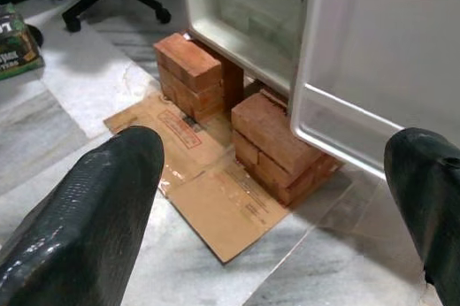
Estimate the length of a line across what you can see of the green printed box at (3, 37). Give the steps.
True size ≈ 25.1 cm
Edges: (3, 5), (5, 78)
Size in the image = √((5 - 3)² + (78 - 5)²) = 73 px
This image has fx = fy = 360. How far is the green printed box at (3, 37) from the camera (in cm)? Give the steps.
Distance = focal length · true size / size in the image = 360 · 25.1 / 73 = 123.8 cm
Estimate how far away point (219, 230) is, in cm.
86.3
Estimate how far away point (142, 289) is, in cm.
78.1
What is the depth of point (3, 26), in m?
1.154
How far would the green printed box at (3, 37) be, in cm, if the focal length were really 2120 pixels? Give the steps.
Distance = focal length · true size / size in the image = 2120 · 25.1 / 73 = 728.9 cm
